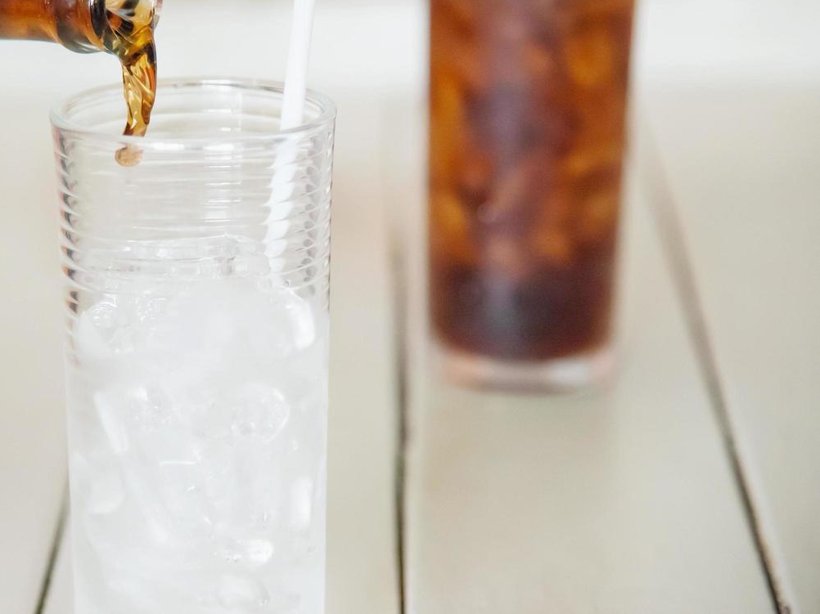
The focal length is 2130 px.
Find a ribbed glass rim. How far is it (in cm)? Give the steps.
Location: (312, 110)
Edges: (50, 118), (336, 110)
Span in pixels = sqrt((336 - 50)**2 + (118 - 110)**2) = 286 px
True span ~ 7.0 cm
Depth = focal length * true span / span in pixels = 2130 * 7.0 / 286 = 52.1 cm
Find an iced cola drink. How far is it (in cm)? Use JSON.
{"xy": [526, 144], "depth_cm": 66.7}
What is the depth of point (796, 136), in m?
0.899
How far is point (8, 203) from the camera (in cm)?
85.9
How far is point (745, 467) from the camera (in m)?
0.626
